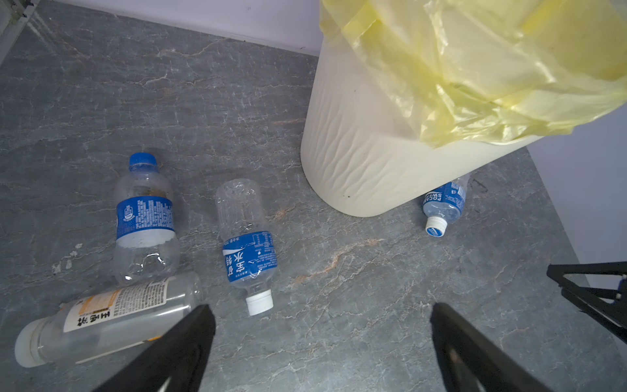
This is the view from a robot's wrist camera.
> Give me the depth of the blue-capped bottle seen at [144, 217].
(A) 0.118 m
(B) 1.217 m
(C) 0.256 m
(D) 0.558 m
(C) 0.256 m
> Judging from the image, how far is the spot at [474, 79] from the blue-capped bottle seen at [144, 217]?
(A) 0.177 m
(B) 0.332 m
(B) 0.332 m
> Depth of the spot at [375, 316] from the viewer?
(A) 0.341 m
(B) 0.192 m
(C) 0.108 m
(A) 0.341 m
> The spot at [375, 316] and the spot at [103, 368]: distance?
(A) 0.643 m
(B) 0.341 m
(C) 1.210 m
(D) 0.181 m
(B) 0.341 m
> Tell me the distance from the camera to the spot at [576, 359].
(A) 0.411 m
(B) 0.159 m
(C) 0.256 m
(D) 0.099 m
(A) 0.411 m
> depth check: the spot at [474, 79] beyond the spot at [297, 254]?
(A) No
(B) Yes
(A) No
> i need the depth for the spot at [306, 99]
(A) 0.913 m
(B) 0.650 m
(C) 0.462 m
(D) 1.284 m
(C) 0.462 m
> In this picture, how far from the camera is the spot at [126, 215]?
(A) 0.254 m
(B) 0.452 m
(A) 0.254 m
